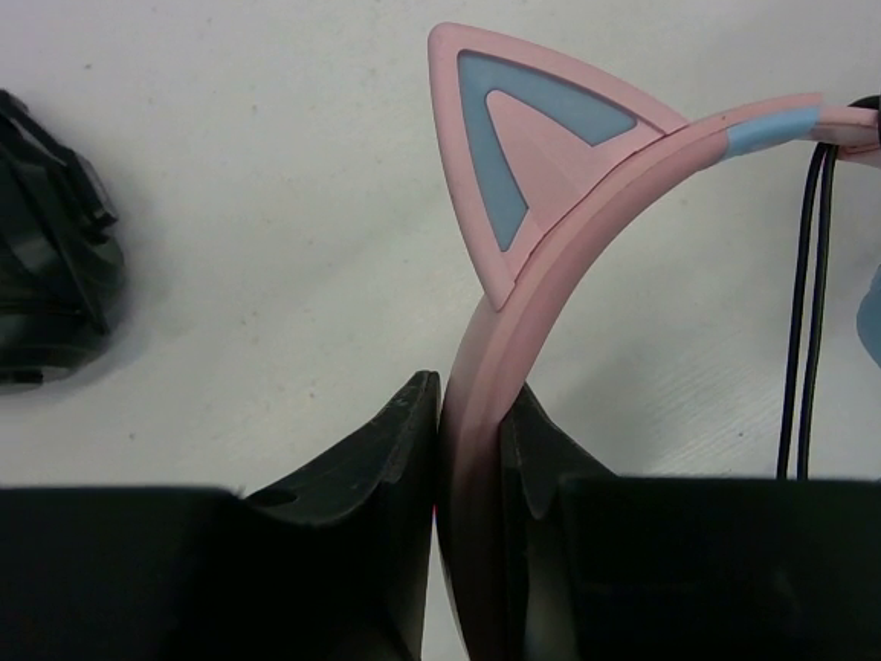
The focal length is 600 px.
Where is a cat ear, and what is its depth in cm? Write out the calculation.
Location: (536, 125)
Edges: (430, 51), (577, 201)
Apparent size = √((577 - 430)² + (201 - 51)²) = 210 px
Actual size ≈ 3.9 cm
Depth = focal length · actual size / apparent size = 600 · 3.9 / 210 = 11.1 cm
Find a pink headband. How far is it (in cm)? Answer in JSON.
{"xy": [556, 151], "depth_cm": 11.3}
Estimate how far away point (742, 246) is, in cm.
37.5
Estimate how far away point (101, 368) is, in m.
0.337
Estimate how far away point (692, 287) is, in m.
0.369
